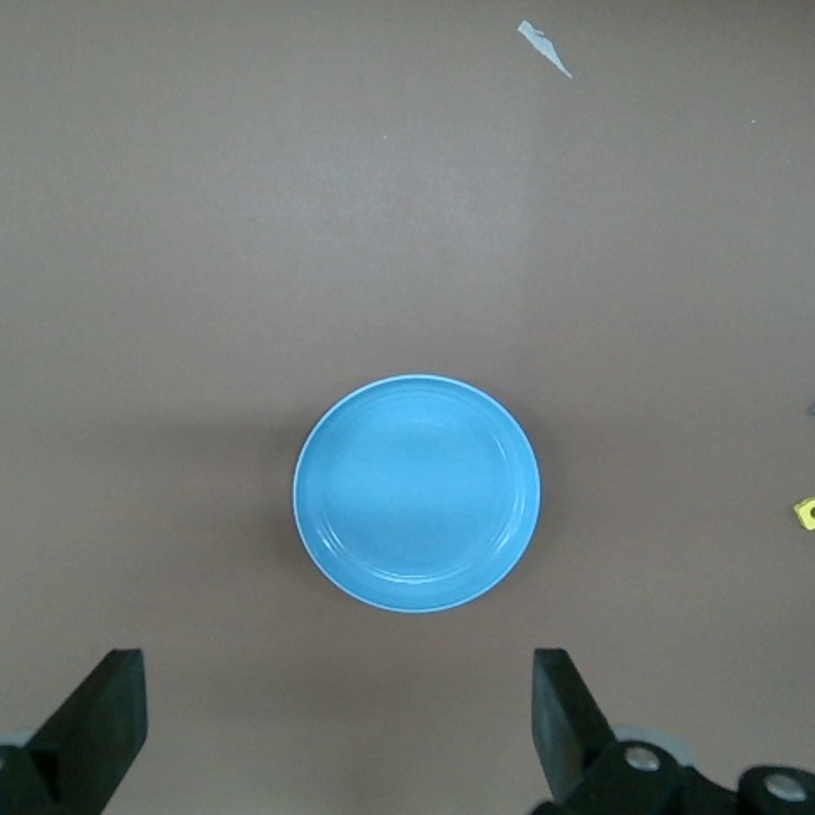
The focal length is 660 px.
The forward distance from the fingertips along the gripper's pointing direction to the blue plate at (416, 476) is 15 inches.
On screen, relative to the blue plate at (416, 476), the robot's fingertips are lower.
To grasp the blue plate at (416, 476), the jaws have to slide right.
